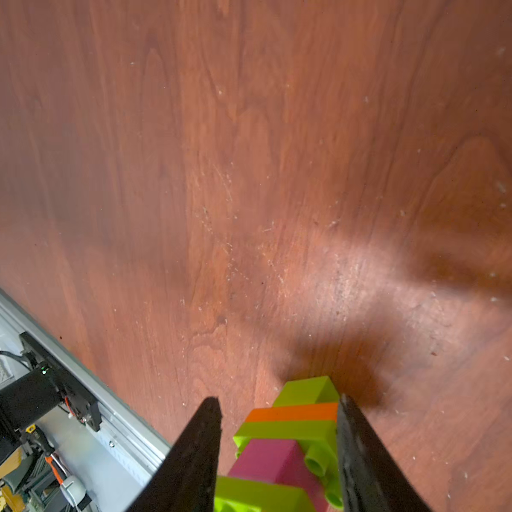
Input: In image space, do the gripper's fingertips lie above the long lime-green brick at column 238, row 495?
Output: yes
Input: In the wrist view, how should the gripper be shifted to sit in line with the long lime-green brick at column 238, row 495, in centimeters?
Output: 1.6 cm left, 3.8 cm down
